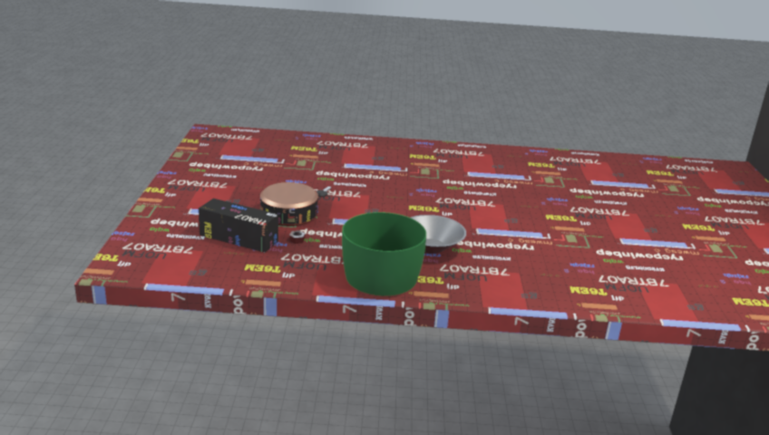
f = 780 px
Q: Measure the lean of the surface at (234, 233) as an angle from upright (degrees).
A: 0
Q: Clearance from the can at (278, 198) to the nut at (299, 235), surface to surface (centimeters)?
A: 3.0
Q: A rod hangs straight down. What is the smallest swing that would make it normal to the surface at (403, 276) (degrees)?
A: 83
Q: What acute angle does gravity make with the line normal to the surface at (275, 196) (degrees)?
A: 0
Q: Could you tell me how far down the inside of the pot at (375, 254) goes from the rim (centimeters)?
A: 6.6
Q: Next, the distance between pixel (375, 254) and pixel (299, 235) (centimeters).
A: 18.9
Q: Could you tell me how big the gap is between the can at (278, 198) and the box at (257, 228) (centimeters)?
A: 4.1
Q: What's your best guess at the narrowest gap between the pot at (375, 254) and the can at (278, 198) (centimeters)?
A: 12.3
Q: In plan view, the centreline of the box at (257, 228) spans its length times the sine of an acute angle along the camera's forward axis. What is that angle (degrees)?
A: 22
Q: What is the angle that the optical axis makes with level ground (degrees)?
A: 27
